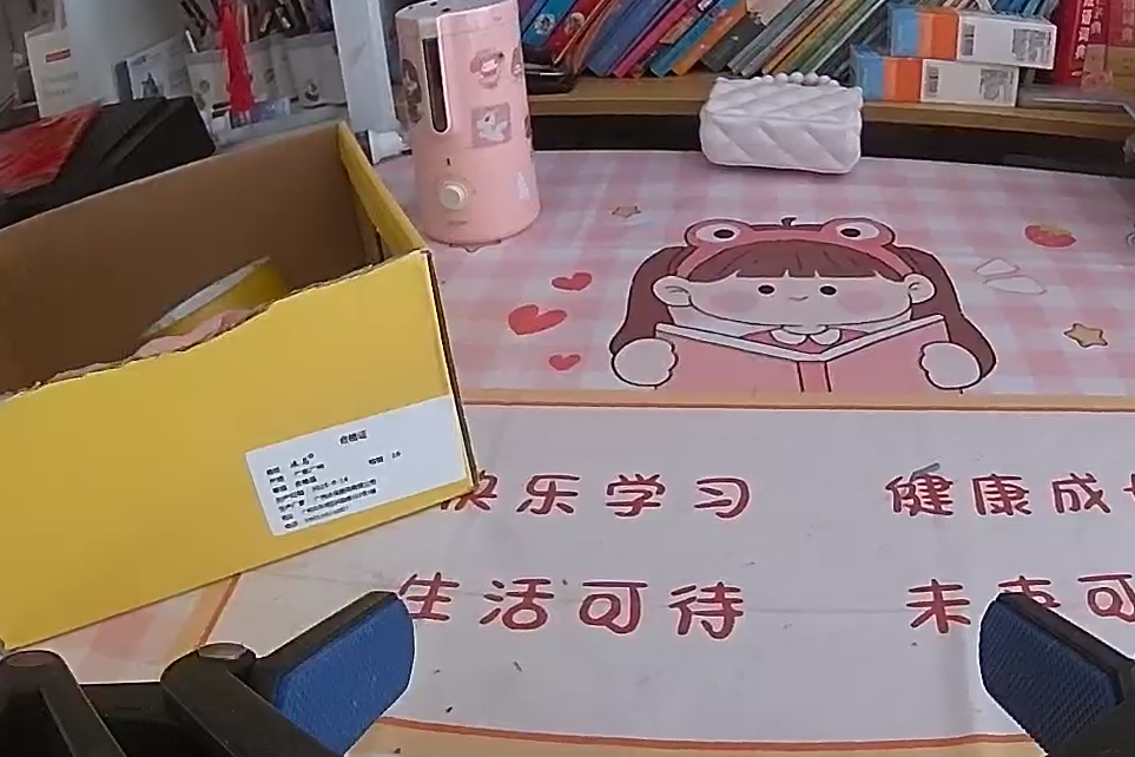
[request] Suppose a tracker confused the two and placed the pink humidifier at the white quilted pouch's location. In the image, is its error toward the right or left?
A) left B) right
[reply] B) right
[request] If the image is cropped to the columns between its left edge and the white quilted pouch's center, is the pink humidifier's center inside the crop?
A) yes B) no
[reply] A) yes
